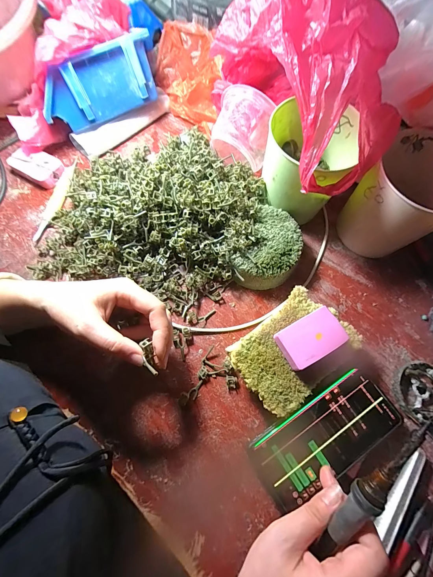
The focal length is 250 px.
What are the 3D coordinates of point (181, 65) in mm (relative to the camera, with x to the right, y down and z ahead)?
(-67, -424, 469)

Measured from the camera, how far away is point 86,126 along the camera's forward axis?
37.5 cm

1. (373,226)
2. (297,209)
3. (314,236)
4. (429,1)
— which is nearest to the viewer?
(429,1)

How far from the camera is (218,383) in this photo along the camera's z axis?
299 mm

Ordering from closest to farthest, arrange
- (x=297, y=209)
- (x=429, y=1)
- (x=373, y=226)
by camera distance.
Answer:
(x=429, y=1) → (x=373, y=226) → (x=297, y=209)

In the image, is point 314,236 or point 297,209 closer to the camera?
point 297,209

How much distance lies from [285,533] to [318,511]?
0.111 ft

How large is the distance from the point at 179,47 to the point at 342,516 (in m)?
0.70

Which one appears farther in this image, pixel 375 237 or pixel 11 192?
pixel 11 192

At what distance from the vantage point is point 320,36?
0.21 meters

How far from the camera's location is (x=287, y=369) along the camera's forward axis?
10.48 inches

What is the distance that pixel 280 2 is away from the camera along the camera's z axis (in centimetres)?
21.0

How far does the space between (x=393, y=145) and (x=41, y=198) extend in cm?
49.8

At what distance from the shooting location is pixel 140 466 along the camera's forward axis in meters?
0.27

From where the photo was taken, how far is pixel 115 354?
0.30 metres

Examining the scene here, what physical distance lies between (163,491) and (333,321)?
0.849 ft

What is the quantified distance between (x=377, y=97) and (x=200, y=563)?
0.51 meters

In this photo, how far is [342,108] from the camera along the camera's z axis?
22.3 centimetres

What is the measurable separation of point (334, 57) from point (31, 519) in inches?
16.15

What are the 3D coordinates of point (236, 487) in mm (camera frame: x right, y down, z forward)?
(22, 214, 265)

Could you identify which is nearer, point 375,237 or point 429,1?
point 429,1

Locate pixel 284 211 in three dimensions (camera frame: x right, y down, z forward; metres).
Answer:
(0.092, -0.105, 0.335)

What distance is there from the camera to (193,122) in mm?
431
